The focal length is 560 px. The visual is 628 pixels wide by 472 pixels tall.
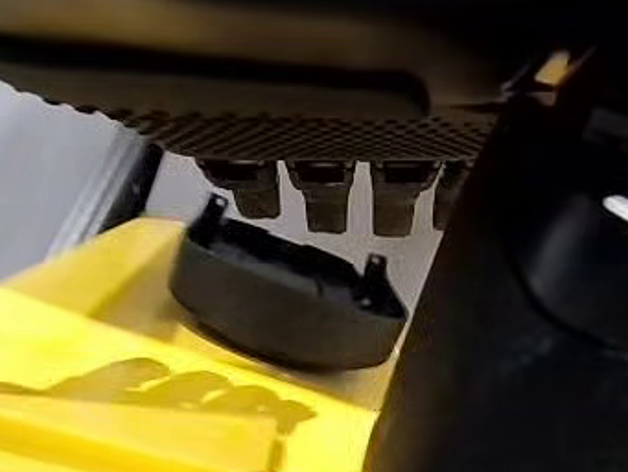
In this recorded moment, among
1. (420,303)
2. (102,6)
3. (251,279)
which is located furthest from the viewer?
(251,279)

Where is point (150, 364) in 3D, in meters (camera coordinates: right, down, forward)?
(-0.063, 0.050, 0.224)

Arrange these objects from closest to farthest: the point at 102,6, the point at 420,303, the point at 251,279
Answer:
the point at 102,6
the point at 420,303
the point at 251,279

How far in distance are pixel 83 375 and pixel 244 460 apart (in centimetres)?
6.3

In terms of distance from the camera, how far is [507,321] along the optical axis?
0.068 meters

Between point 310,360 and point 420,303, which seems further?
point 310,360

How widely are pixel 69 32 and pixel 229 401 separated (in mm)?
183

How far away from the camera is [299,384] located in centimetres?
26.4

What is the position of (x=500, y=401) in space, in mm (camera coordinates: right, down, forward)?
(24, 22, 70)

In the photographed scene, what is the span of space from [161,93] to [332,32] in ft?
0.075

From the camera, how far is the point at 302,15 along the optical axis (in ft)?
0.182

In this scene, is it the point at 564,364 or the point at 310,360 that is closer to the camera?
the point at 564,364

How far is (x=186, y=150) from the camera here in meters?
0.096

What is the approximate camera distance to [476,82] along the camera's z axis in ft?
0.205

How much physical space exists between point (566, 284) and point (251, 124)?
0.050m

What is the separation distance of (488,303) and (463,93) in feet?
0.087

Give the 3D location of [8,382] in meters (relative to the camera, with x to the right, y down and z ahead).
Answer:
(-0.094, 0.046, 0.183)

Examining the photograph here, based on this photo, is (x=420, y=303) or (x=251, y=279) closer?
(x=420, y=303)

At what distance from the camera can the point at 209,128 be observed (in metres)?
0.086

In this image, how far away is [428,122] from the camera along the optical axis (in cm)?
7.6

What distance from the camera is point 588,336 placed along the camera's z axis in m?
0.063

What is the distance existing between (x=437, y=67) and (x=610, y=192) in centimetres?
2.4

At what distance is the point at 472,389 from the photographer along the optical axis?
0.237 ft
